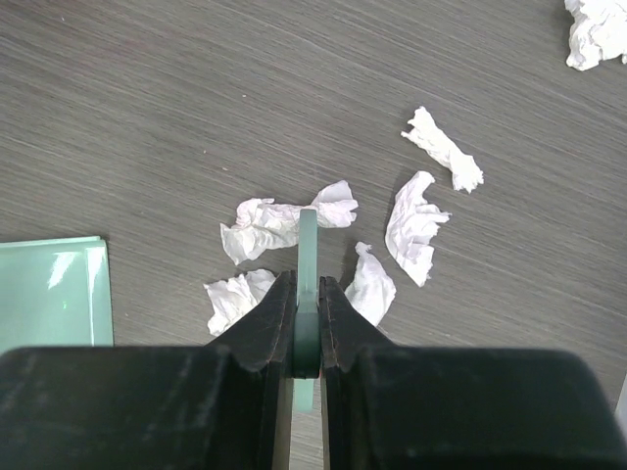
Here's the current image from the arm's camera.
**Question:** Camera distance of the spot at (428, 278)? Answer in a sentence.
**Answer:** From where the picture was taken, the spot at (428, 278) is about 32.9 cm away.

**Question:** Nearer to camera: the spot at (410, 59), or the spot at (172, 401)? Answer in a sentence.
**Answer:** Of the two, the spot at (410, 59) and the spot at (172, 401), the one nearest the camera is the spot at (172, 401).

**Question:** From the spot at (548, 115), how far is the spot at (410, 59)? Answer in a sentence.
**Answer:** The distance separating the spot at (548, 115) and the spot at (410, 59) is roughly 14.1 cm.

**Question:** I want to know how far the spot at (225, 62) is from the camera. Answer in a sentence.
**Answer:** The z-distance from the camera to the spot at (225, 62) is 32.0 cm.

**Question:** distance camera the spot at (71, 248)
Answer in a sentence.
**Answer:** Measured from the camera, the spot at (71, 248) is 29.9 cm away.

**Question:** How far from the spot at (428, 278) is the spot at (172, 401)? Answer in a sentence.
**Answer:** Measured point to point, the spot at (172, 401) and the spot at (428, 278) are 31.8 cm apart.

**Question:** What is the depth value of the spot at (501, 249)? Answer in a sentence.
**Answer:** The z-distance from the camera to the spot at (501, 249) is 34.6 cm.

